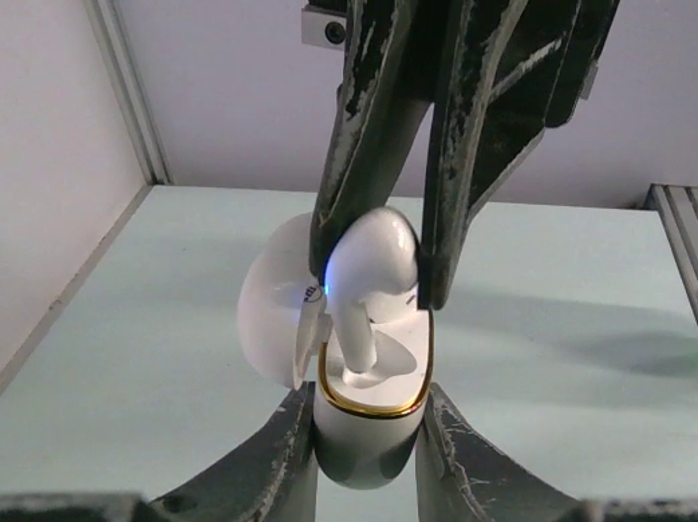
width of the white earbud seen at (373, 268) in scene:
1.5 centimetres
